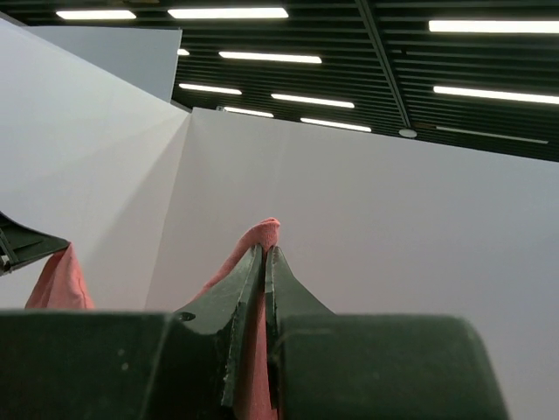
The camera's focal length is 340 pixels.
The point at 307,89 appears at a camera distance of 380 centimeters.
The depth at the point at 194,169 is 119 centimeters.
The camera sees the point at 251,379 at a depth of 8 centimeters.
Measured from the camera, the farther of the point at 336,74 and the point at 175,149 is the point at 336,74.
